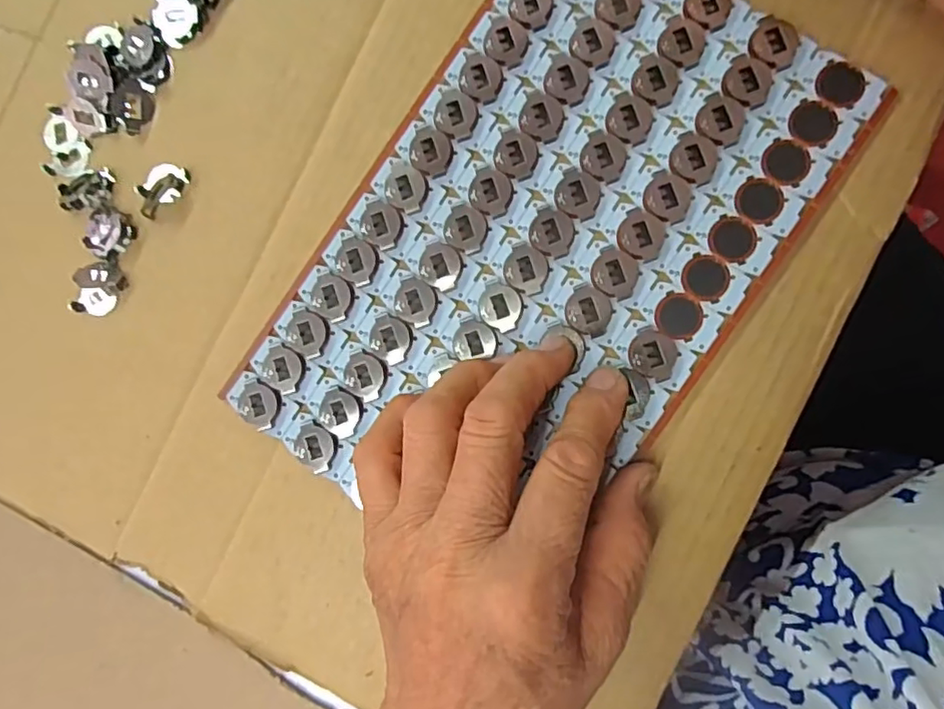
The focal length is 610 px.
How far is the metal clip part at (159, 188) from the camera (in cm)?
26.8
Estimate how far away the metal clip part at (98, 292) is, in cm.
26.9
